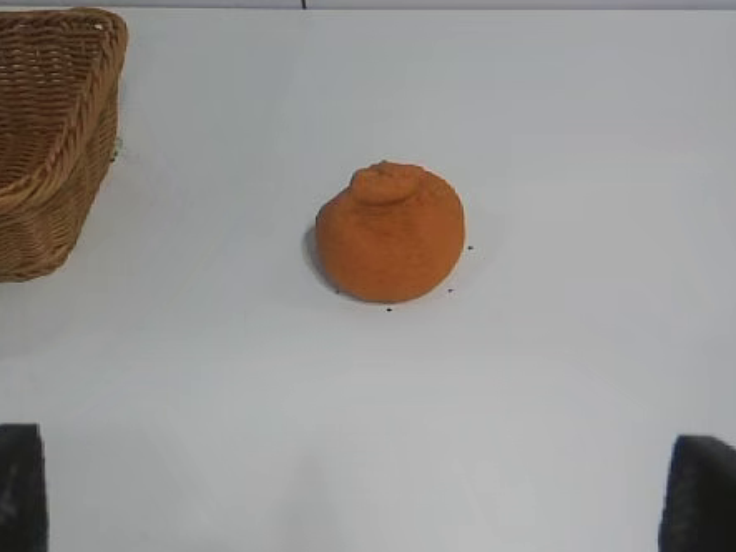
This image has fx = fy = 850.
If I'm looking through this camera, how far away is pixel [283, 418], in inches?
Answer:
16.5in.
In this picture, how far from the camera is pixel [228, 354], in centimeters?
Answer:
45.0cm.
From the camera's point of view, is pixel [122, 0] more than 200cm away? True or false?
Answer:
False.
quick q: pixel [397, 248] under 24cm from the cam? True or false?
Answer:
False.
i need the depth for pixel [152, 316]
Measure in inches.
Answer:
18.5in.
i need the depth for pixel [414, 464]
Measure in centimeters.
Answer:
40.0cm.
